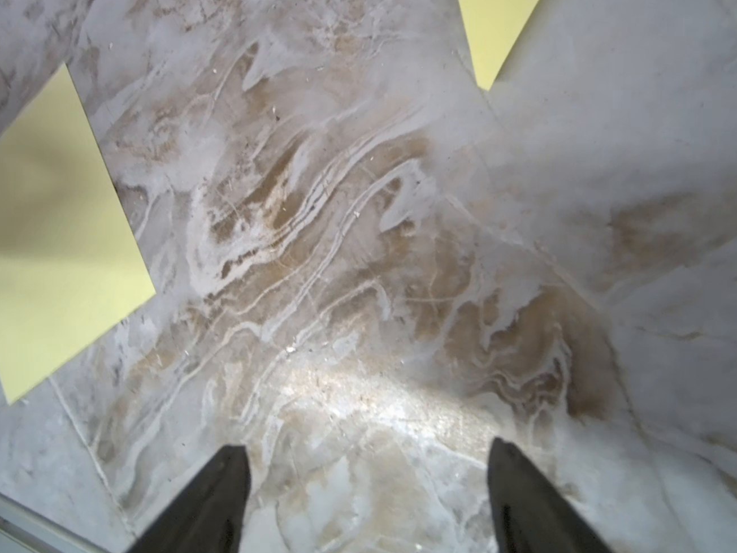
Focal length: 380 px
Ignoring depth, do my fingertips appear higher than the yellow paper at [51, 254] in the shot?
No.
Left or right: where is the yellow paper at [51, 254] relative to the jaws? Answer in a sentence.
It's left for the yellow paper at [51, 254].
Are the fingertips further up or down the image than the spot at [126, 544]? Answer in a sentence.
In the image, the fingertips appear further up.
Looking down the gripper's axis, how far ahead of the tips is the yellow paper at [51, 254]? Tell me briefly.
Looks like 14.0 centimetres.
